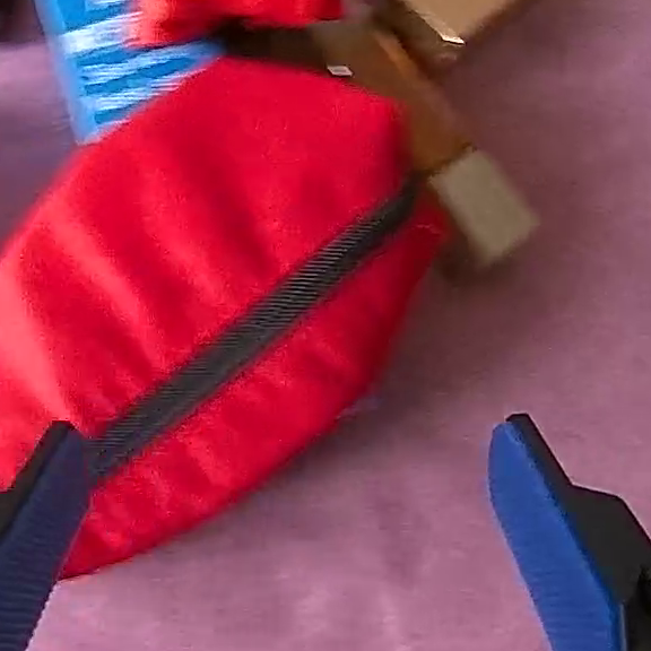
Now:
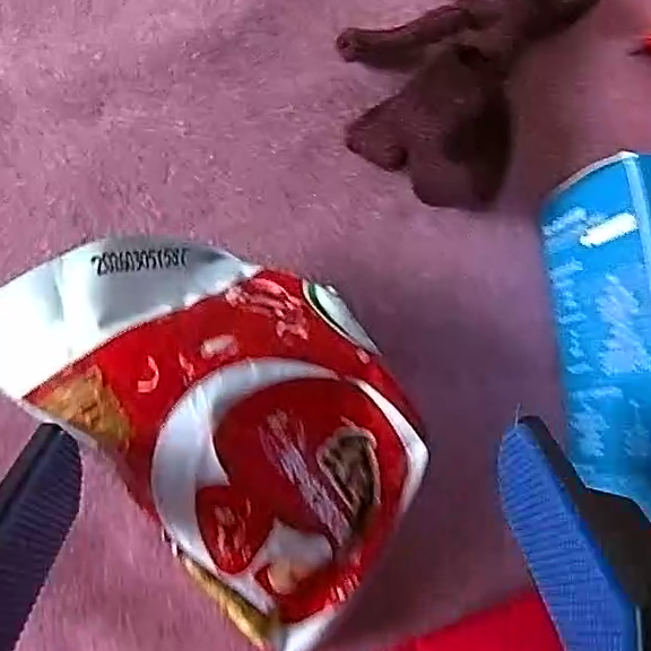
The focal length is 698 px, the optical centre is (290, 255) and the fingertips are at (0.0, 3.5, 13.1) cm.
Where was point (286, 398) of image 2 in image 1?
out of view
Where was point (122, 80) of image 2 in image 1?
out of view
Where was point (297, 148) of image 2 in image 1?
out of view
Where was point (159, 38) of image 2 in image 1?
out of view
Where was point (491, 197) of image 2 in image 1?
[4, 32]
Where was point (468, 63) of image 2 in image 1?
out of view
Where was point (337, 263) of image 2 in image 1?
out of view
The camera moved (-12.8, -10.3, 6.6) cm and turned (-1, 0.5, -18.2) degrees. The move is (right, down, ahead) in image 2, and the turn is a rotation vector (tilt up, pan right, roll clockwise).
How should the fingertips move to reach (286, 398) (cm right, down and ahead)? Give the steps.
In image 1: out of view, so can't triangulate
Depth by eye ≈ 12.4 cm
Right of the camera = (x − centre x) × depth / focal length = (286 − 290) × 12.4 / 698 = -0.1 cm
Down from the camera = (y − centre y) × depth / focal length = (398 − 255) × 12.4 / 698 = 2.5 cm
Offset = (right, down, depth) − fingertips = (-0.1, 2.5, 12.4) − (0.0, 3.5, 13.1) = (-0.1, -1.0, -0.7) cm
Between the fingers? maybe
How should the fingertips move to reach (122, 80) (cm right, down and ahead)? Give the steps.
In image 1: out of view, so can't triangulate
Depth by eye ≈ 15.8 cm
Right of the camera ≈ -4.0 cm
Down from the camera ≈ -4.1 cm
Offset = (right, down, depth) − fingertips = (-4.0, -4.1, 15.8) − (0.0, 3.5, 13.1) = (-4.0, -7.6, 2.7) cm
Between the fingers? no
